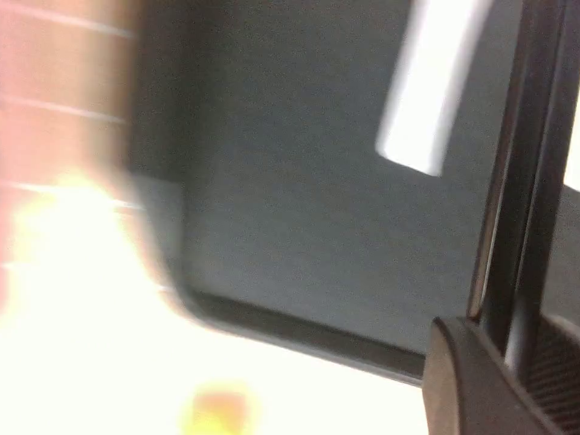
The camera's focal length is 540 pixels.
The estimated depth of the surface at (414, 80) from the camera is 28.6 cm.
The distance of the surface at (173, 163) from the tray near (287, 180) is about 6.0 cm.
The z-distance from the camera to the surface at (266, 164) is 28.5 cm.
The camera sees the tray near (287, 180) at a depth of 28.7 cm.
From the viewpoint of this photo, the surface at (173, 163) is 28.1 cm away.
